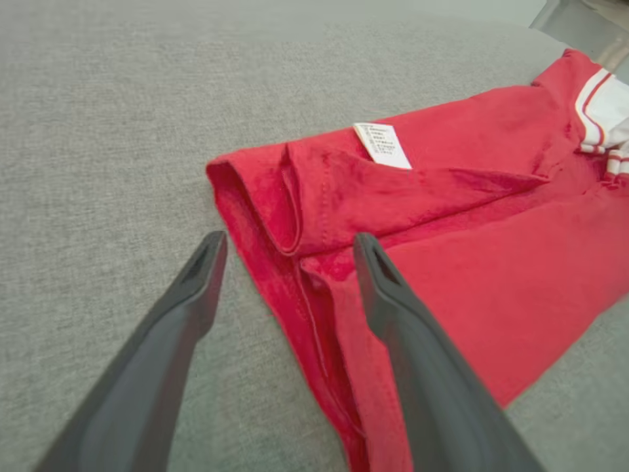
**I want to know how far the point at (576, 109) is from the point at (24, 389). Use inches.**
They're about 16.2 inches apart.

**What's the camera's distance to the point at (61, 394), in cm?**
Close to 9.3 centimetres.

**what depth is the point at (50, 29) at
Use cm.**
Around 18.4 centimetres.

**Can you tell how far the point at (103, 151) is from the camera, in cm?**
Roughly 14.2 centimetres from the viewpoint.

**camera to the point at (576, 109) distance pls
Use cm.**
The point at (576, 109) sits about 29.2 centimetres away.

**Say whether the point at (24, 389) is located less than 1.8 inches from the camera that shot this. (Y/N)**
N

